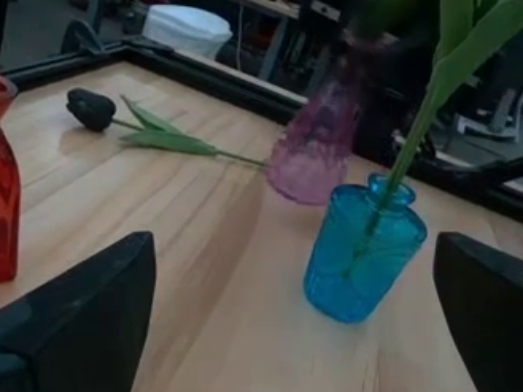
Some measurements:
Fingertips to the dark bloom, what's the distance?

approx 0.419 m

